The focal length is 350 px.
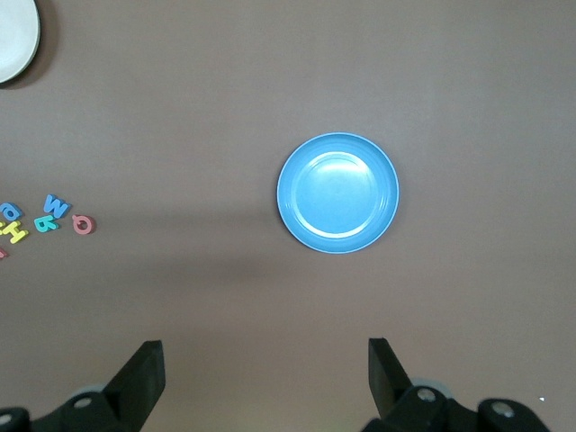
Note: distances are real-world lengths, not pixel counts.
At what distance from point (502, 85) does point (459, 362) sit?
48.5cm

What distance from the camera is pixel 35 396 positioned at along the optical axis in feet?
2.17

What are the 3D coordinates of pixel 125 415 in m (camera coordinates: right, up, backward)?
(-0.055, -0.067, -0.116)

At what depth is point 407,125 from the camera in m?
0.57

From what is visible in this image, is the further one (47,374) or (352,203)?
(47,374)

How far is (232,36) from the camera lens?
556mm

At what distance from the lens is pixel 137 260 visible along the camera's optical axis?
0.62 m

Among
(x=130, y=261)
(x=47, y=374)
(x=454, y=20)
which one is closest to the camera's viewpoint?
(x=454, y=20)

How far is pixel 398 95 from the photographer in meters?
0.56

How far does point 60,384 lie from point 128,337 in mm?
170

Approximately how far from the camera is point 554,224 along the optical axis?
0.59 meters

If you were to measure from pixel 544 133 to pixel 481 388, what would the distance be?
18.31 inches

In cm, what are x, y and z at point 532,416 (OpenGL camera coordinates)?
(6.6, -5.4, -9.3)

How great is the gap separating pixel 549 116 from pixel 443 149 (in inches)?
7.01

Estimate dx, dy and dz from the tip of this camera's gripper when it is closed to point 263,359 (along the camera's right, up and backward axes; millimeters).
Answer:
(-38, -203, -476)

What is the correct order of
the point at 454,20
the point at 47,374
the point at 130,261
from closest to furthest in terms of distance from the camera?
the point at 454,20
the point at 130,261
the point at 47,374

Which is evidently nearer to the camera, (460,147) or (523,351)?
(460,147)

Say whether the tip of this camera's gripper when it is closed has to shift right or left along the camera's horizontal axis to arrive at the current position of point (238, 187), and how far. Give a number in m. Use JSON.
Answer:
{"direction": "left", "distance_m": 0.076}

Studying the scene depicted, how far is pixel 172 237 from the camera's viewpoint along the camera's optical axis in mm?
608

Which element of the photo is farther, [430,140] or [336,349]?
[336,349]

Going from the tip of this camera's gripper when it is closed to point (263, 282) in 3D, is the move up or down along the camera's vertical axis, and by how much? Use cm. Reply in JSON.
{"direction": "down", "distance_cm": 5.5}

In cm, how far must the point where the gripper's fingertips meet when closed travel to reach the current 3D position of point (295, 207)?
43.1

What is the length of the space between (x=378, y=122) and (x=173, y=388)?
1.998ft

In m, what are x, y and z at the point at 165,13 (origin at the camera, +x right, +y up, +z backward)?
(-0.200, 0.326, -0.553)

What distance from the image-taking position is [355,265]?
0.61 meters

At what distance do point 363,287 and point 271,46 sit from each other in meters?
0.43

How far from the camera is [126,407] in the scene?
116 mm
